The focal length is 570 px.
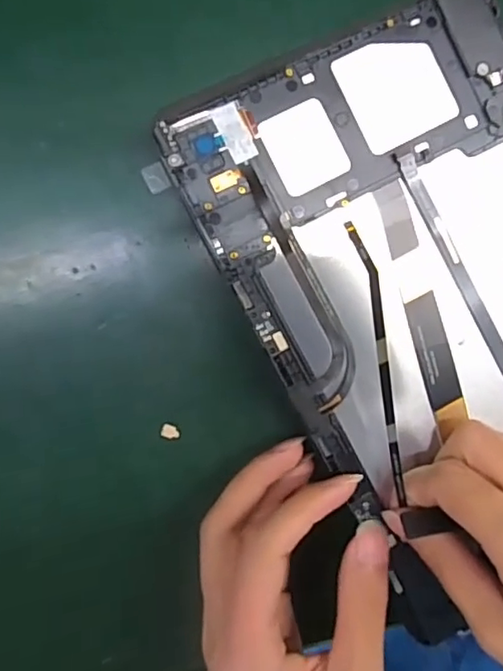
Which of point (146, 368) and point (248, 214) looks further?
point (146, 368)

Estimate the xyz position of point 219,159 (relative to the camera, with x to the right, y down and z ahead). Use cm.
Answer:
(-1.2, -6.9, 22.3)

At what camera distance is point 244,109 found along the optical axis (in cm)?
22.1

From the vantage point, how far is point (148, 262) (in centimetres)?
25.3

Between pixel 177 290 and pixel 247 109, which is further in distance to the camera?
pixel 177 290

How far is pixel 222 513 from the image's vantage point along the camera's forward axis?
237 mm

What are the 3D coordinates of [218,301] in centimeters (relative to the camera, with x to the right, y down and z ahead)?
(-1.4, -1.6, 25.4)

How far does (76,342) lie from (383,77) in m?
0.17

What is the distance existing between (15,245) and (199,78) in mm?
104

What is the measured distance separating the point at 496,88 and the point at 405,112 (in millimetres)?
40

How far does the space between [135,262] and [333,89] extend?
4.33 inches

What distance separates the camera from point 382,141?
22.2 cm

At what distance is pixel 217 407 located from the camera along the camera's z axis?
260 mm

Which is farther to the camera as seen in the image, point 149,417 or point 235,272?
point 149,417

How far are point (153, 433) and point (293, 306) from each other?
0.09 meters

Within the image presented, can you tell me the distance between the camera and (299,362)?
0.761 feet

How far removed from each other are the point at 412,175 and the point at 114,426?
0.17 m

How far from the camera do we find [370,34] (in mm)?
218

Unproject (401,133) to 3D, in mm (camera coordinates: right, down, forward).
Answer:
(61, -82, 222)

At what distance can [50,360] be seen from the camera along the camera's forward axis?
0.26m

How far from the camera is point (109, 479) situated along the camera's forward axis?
10.50 inches
